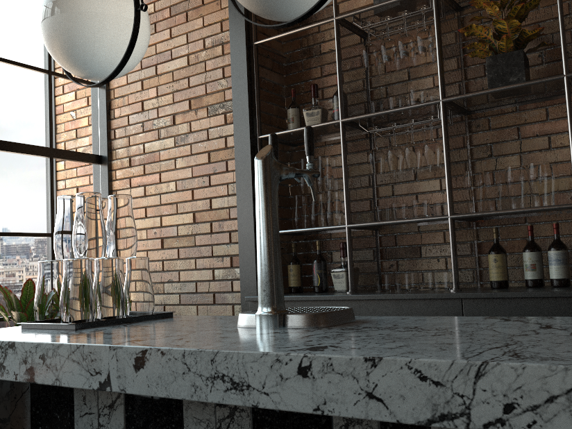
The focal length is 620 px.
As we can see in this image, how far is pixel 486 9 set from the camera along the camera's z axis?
2.93m

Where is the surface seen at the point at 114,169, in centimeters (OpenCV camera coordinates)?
(-120, -31, 431)

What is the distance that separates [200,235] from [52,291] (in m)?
1.91

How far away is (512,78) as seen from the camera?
9.38 ft

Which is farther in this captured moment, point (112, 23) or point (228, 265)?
point (228, 265)

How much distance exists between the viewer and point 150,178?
4090 mm

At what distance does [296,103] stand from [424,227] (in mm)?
1071

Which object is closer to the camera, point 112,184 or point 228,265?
point 228,265

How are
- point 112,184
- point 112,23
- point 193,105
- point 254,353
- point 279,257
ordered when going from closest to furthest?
1. point 254,353
2. point 279,257
3. point 112,23
4. point 193,105
5. point 112,184

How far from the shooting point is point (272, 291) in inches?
60.1

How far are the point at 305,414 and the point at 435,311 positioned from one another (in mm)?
1690

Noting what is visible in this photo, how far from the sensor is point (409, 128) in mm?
3328

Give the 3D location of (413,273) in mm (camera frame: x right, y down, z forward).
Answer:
(686, 316, 3313)

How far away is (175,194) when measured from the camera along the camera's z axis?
3.95 m

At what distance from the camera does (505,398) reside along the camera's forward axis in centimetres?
87

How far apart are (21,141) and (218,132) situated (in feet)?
4.09

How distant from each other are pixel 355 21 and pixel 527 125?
1.23 m

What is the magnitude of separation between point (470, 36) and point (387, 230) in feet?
3.73

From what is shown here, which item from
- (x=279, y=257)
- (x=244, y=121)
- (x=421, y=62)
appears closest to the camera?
(x=279, y=257)

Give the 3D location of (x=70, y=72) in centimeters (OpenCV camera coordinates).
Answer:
(-68, -45, 195)

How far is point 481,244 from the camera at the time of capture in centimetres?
323

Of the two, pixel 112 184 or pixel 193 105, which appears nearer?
pixel 193 105

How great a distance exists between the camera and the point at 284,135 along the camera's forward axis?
3640 millimetres
